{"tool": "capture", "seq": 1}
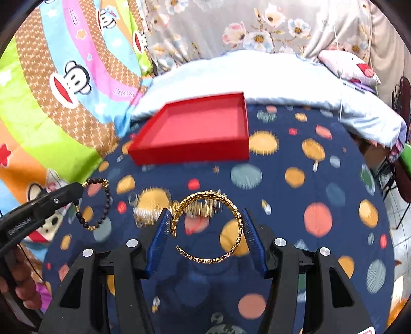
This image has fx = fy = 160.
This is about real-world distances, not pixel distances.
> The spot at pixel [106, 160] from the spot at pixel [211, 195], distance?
around 39.0 centimetres
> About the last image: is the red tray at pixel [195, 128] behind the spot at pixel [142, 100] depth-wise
no
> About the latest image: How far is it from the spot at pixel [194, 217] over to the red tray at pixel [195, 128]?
around 24.0 centimetres
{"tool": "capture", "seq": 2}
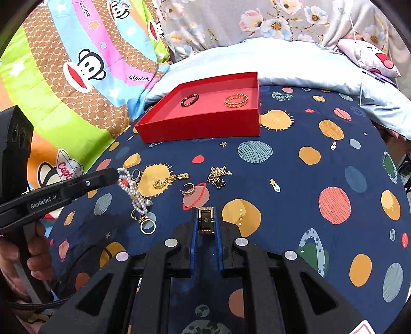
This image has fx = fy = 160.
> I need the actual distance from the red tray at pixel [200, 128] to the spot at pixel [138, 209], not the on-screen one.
around 15.8 centimetres
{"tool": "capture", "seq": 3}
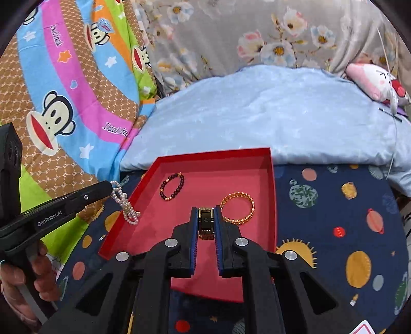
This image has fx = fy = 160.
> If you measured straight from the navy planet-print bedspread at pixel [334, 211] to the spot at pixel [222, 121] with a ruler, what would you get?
around 35.1 centimetres
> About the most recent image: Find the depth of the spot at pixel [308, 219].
around 19.1 centimetres
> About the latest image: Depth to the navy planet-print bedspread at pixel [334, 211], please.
around 18.3 centimetres
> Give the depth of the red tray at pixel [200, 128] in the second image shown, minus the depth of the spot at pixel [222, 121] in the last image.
-16.8 centimetres
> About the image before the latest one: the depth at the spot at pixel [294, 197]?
around 15.8 centimetres
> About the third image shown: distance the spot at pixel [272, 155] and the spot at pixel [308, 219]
around 13.7 centimetres
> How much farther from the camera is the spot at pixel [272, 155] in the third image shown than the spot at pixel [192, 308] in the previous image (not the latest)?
16.9 centimetres
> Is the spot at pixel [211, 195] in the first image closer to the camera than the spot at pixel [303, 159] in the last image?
yes
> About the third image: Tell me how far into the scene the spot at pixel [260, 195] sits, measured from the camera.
around 25.0 centimetres
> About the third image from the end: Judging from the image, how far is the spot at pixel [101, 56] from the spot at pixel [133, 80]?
around 23.4 centimetres
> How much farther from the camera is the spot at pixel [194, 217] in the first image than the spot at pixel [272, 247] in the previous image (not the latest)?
8.8 centimetres
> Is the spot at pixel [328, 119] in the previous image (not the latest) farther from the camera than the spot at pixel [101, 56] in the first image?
no
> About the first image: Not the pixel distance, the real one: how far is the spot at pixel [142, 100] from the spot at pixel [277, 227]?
around 65.7 centimetres
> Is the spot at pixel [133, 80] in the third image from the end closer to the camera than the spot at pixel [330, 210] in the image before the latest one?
no
